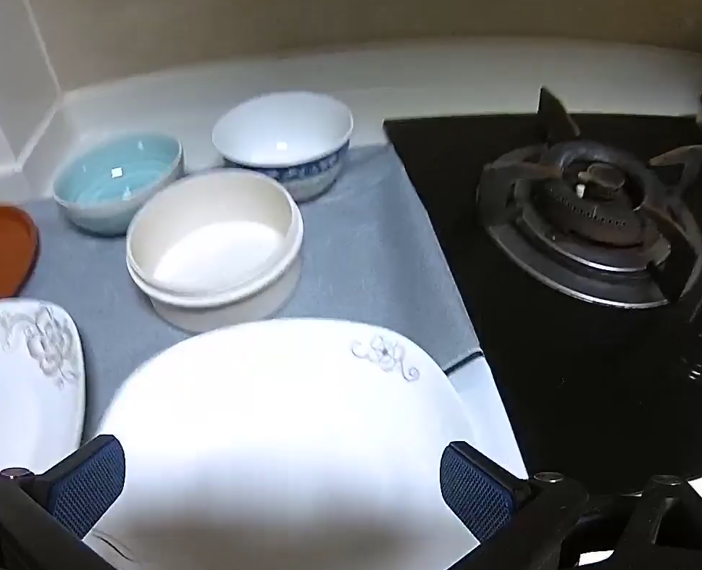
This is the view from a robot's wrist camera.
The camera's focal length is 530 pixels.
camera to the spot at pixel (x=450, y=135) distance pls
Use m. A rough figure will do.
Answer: I'd estimate 0.60 m.
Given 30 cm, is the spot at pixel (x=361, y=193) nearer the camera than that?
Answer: nope
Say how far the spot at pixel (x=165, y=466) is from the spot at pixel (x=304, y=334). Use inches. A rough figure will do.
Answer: About 5 in, straight-line.
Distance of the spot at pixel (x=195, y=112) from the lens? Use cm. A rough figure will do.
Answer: The camera is 59 cm from the spot at pixel (x=195, y=112).
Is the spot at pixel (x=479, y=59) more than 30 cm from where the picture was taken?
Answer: yep
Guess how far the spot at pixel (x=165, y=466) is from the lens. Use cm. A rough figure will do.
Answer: I'd estimate 28 cm.
